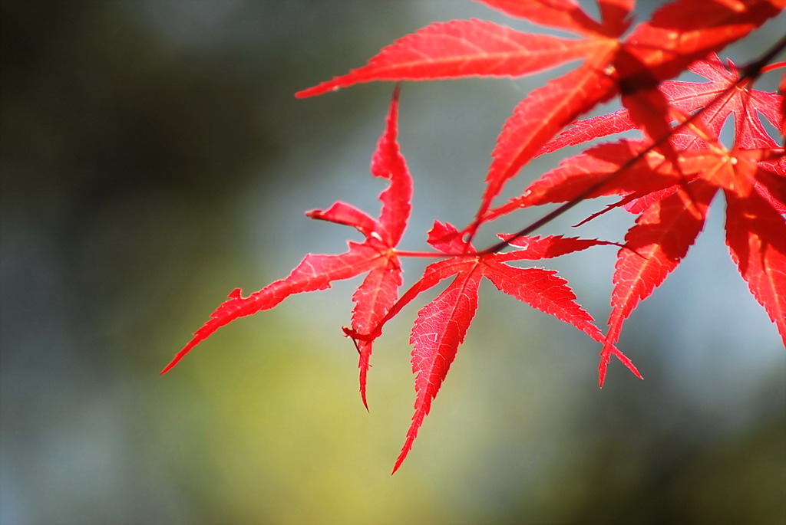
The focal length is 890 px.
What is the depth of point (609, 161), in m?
0.123
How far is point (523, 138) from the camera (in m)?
0.112
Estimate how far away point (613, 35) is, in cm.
11.2
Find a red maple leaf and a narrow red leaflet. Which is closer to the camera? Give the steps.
Red maple leaf: at (345, 262), depth ≈ 14.7 cm
Narrow red leaflet: at (463, 55), depth ≈ 11.3 cm
Depths: 11.3 < 14.7
Answer: narrow red leaflet
